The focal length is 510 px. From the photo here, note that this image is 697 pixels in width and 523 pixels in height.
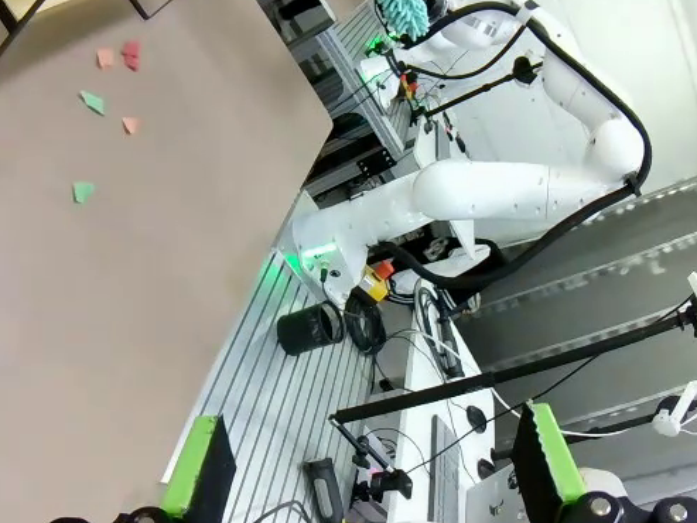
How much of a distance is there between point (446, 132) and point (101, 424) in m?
2.54

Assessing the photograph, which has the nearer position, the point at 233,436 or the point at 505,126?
the point at 233,436

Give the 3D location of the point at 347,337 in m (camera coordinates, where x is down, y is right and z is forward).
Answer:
(0.174, -0.003, 1.172)

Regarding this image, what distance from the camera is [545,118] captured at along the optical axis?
135.89 inches

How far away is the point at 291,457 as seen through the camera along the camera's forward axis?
2.804 feet

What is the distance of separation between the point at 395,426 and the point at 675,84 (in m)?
3.56

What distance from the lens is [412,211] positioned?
0.99 metres

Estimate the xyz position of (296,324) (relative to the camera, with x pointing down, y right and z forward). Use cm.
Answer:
(11.6, -9.7, 93.9)

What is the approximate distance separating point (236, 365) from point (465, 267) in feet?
6.28

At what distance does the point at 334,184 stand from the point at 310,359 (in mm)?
1397

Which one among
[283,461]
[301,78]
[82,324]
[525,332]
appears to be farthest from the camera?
[525,332]

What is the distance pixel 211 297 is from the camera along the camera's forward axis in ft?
1.99

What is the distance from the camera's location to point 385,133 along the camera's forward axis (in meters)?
2.07

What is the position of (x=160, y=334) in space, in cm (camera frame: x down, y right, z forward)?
(7.7, -20.0, 51.8)

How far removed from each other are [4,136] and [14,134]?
12 millimetres

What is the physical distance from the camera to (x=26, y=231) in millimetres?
406

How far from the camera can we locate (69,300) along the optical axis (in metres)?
0.43

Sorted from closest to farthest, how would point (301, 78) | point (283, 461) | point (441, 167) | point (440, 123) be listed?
point (283, 461)
point (441, 167)
point (301, 78)
point (440, 123)

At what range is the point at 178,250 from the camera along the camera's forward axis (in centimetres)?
58.3

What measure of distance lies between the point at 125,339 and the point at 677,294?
376.7 centimetres

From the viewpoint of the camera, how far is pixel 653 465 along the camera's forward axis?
8.437 ft

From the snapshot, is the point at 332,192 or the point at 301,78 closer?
the point at 301,78

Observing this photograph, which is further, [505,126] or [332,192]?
[505,126]
